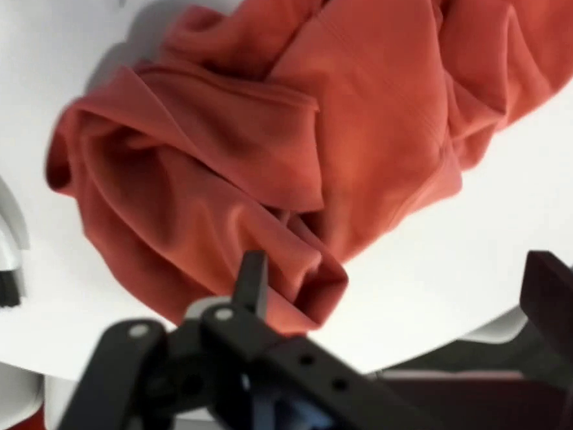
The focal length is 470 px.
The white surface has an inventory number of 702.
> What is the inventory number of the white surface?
702
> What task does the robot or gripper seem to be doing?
It seems to be handling a crumpled piece of cloth, perhaps to fold or move it.
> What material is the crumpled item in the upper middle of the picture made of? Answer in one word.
Fabric
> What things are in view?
Reddish cloth, white table, black gripper parts
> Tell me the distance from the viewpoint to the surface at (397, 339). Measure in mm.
Roughly 584 mm from the viewpoint.
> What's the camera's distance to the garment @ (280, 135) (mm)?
307 mm.
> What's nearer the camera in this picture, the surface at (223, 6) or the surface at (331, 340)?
That's the surface at (223, 6).
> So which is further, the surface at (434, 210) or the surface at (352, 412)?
That's the surface at (434, 210).
